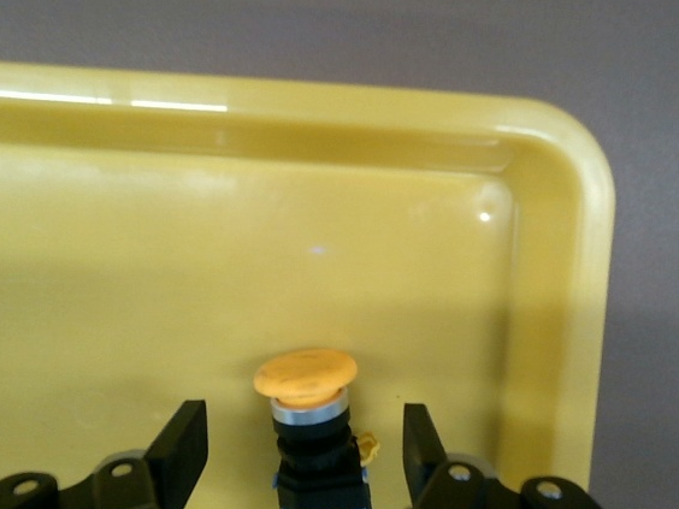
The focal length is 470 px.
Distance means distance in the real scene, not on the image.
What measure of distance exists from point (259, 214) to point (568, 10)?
0.151 meters

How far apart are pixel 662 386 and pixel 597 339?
0.059 metres

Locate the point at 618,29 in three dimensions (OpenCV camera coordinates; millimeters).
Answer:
(114, -92, 188)

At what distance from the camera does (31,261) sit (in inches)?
7.47

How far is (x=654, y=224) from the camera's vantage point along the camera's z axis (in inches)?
7.60

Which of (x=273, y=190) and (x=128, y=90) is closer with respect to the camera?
(x=128, y=90)

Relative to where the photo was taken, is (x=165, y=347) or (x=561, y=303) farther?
(x=165, y=347)

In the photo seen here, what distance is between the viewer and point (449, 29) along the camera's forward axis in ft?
0.616

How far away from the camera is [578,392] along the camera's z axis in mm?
170

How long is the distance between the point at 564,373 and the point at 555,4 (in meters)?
0.147

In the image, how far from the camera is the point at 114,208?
0.189 meters

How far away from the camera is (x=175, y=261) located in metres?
0.191

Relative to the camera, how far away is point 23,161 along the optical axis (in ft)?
0.615

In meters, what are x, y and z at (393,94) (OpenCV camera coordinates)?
(0.018, -0.055, 0.160)

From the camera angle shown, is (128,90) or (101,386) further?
(101,386)

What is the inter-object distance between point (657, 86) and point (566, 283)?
95mm

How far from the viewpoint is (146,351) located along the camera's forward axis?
193mm

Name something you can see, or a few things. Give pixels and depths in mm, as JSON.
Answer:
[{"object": "orange-capped button", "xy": [310, 428], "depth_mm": 166}]
